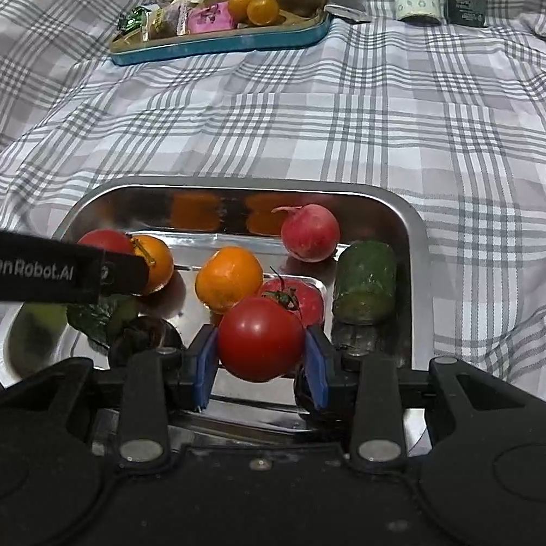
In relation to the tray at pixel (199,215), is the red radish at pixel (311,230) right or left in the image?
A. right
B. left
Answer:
A.
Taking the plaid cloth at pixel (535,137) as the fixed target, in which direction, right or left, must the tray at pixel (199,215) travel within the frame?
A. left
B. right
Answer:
B.
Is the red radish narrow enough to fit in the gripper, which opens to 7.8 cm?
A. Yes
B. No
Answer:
A.
